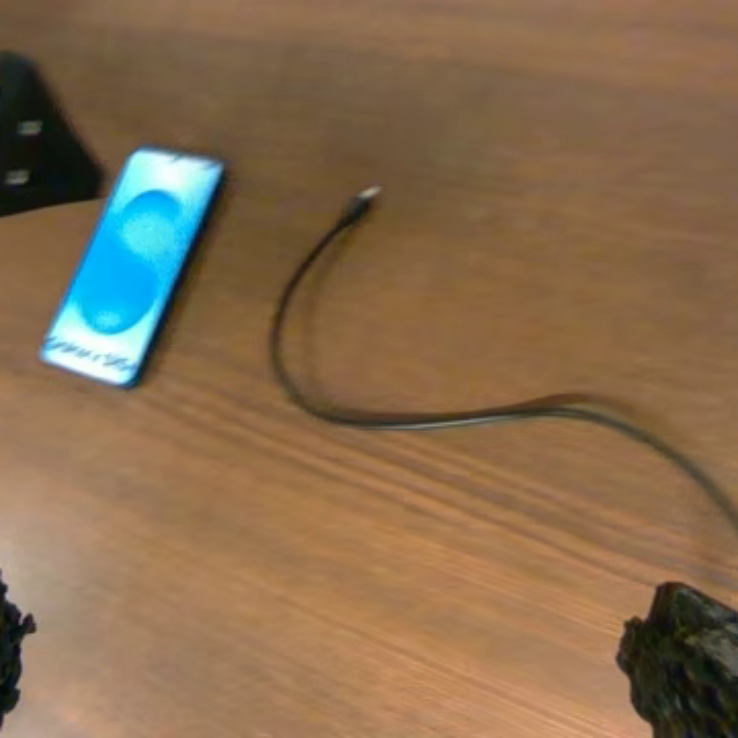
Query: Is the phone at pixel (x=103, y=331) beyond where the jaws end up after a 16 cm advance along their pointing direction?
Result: Yes
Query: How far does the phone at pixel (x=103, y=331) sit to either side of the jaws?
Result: My estimate is 14.6 cm left.
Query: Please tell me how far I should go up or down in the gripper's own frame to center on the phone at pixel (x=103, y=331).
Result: Shift 8.2 cm down.
